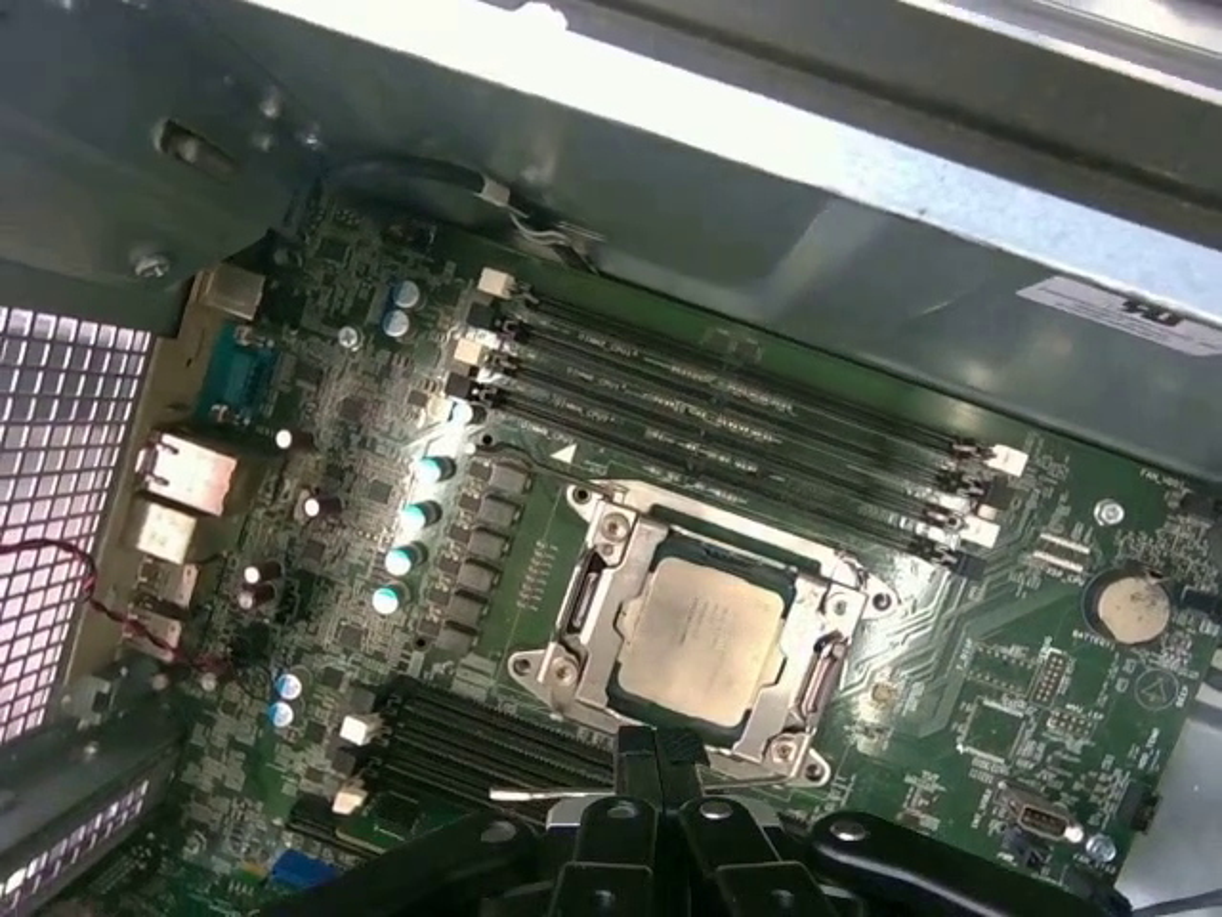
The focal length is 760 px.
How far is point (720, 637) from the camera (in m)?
0.222
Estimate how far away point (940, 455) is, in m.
0.219
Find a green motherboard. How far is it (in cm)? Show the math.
Location: (1024, 663)
Edge pixels: (225, 557), (1157, 791)
Size in the image = √((1157 - 225)² + (791 - 557)²) = 961 px
Real size ≈ 29.4 cm
Depth = focal length · real size / size in the image = 760 · 29.4 / 961 = 23.3 cm
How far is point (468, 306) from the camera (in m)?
0.228
